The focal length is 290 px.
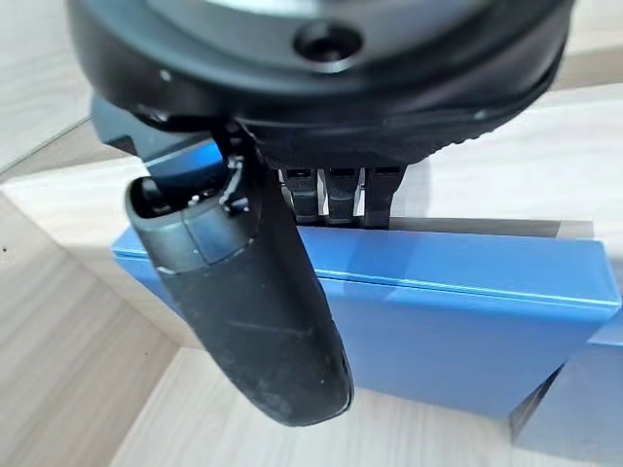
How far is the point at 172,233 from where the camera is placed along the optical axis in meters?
0.054

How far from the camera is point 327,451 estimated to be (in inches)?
12.91

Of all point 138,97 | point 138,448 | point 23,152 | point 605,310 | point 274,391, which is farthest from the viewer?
point 138,448

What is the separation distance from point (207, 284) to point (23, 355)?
1.277 ft

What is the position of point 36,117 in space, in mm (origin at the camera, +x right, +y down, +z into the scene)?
(-302, -142, 324)

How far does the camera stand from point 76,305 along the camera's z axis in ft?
1.189

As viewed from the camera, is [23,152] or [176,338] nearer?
[23,152]

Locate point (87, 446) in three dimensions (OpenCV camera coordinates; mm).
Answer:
(-273, 246, 361)

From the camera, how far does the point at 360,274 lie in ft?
0.478

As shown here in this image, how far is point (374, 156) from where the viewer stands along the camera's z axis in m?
0.075

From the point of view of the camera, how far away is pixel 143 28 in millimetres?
40

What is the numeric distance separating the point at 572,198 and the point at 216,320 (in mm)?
166

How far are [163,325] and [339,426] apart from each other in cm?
29.6

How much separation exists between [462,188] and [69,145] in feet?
1.364

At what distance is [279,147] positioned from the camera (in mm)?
67

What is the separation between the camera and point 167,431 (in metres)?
0.405

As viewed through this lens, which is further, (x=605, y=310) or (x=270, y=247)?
(x=605, y=310)

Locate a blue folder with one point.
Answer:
(458, 325)
